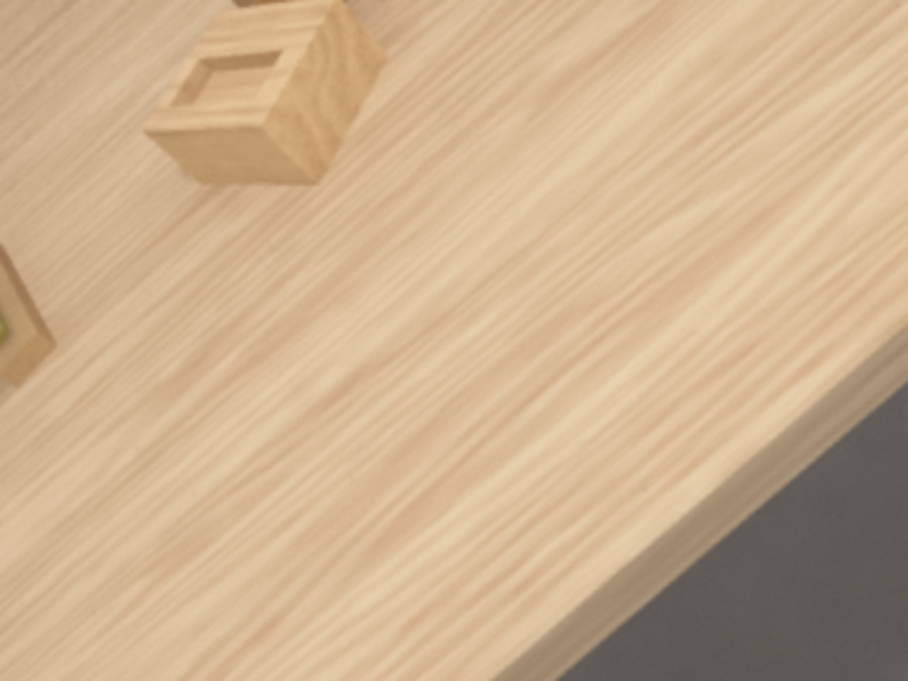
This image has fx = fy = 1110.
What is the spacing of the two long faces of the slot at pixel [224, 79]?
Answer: 1.3 inches
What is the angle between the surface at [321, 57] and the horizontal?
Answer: 90°
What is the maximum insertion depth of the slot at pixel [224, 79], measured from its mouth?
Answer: 0.5 inches
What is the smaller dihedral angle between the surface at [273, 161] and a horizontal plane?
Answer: 90°
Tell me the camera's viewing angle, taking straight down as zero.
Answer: 46°
